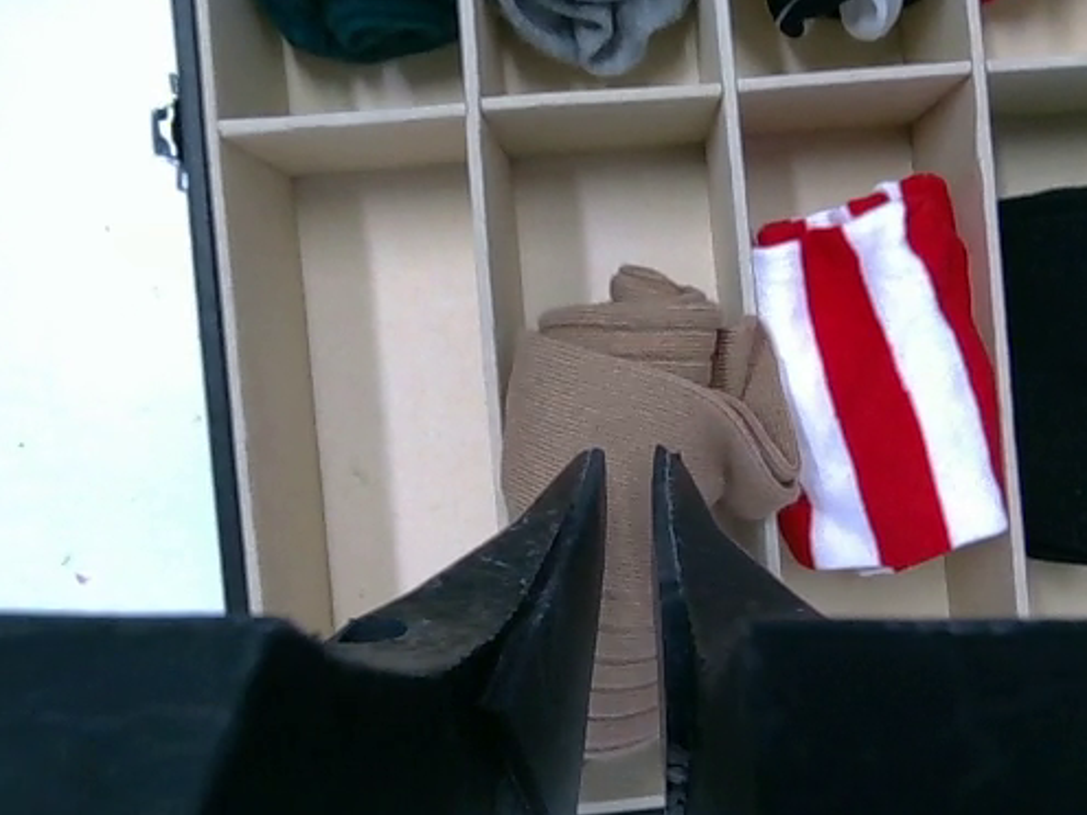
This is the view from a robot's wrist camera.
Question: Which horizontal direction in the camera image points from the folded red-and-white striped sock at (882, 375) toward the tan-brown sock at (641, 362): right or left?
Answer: left

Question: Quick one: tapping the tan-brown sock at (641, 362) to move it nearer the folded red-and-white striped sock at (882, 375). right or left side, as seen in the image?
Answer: left

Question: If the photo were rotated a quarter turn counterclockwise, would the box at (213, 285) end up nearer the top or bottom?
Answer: bottom

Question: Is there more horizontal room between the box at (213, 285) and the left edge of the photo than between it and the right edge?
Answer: no

